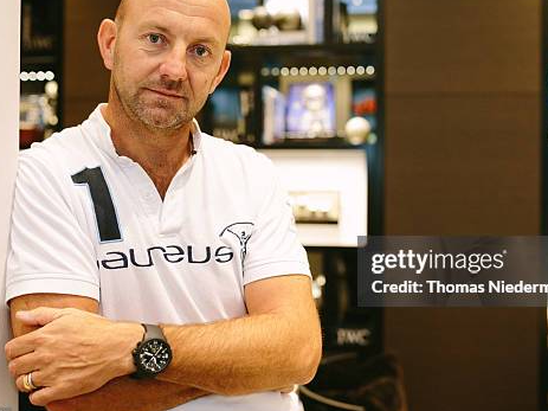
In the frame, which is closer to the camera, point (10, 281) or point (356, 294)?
point (10, 281)

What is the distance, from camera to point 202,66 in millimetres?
1307

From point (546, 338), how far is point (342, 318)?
3.06 ft

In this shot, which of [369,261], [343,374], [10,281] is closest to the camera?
[10,281]

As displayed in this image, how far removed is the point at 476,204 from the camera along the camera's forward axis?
313 cm

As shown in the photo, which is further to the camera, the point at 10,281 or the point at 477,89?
the point at 477,89

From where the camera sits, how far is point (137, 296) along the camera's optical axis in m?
1.28

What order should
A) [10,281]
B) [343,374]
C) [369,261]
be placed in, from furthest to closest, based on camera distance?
[369,261] → [343,374] → [10,281]

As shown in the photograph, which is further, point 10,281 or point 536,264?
point 536,264

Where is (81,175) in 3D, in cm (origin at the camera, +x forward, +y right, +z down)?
(127, -35, -5)

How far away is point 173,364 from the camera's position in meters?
1.13

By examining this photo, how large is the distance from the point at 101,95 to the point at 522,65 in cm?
198

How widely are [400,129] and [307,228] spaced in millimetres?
674

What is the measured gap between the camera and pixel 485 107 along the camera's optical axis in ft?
10.2

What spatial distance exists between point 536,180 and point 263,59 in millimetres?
1404

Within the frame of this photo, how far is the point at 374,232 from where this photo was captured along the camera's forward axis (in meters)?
3.23

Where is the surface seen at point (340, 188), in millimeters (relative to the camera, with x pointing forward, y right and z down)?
(3408, 324, -81)

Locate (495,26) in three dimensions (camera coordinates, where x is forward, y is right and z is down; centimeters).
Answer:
(309, 99, -80)

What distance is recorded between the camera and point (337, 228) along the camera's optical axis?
3.41m

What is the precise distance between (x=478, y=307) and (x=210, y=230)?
2.13 metres

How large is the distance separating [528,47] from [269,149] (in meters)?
1.28

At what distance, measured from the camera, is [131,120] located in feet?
4.37

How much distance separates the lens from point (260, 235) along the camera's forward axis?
1353mm
